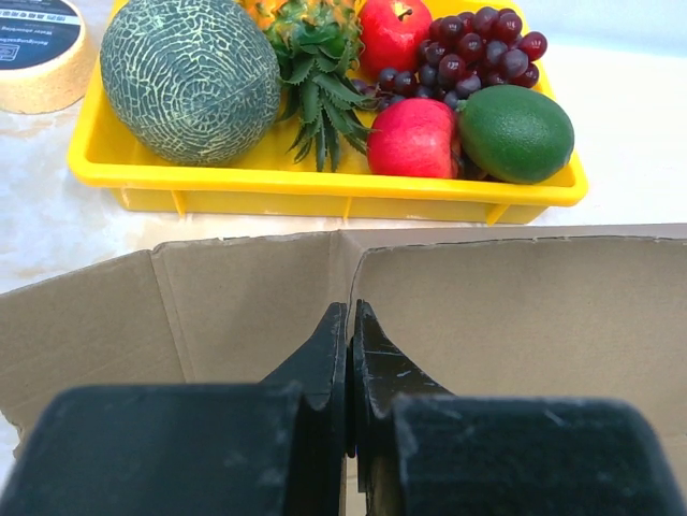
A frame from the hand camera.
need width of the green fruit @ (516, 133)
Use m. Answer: ~0.076 meters.
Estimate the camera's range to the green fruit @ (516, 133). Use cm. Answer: ~27.9 centimeters.
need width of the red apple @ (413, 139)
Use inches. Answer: ~2.5 inches.
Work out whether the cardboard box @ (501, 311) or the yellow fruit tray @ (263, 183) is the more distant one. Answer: The yellow fruit tray.
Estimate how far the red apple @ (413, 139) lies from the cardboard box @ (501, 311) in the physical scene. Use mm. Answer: ~164 millimeters.
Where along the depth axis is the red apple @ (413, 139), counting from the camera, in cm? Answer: ~30.1 centimeters.
